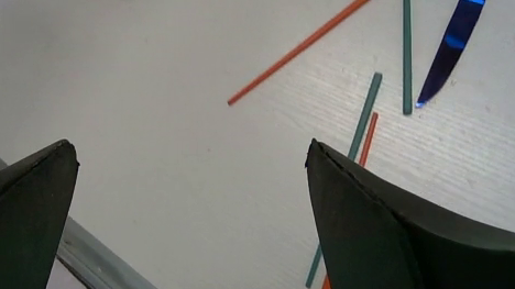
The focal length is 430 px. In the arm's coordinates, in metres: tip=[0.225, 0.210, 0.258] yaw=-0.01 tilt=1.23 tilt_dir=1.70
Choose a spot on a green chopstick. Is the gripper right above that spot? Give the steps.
Green chopstick: pixel (376, 80)
Going straight down, the gripper lands at: (305, 206)
Gap right in the image ~ 0.068 m
Gap up in the image ~ 0.103 m
Image right, in the arm's axes = (cos(yaw), sin(yaw)) = (cos(-0.01), sin(-0.01)) = (1.000, -0.010)
Image up, in the arm's axes = (-sin(yaw), cos(yaw)) = (0.010, 1.000)
Move = gap right * image right + gap up * image up = 0.068 * (1.000, -0.010) + 0.103 * (0.010, 1.000) = (0.069, 0.102) m
New position = tip + move = (0.225, 0.210) + (0.069, 0.102) = (0.294, 0.312) m
Length of the move = sqrt(0.069**2 + 0.102**2) = 0.123 m
Lined up (within 0.02 m)? 0.123 >= 0.02, so no
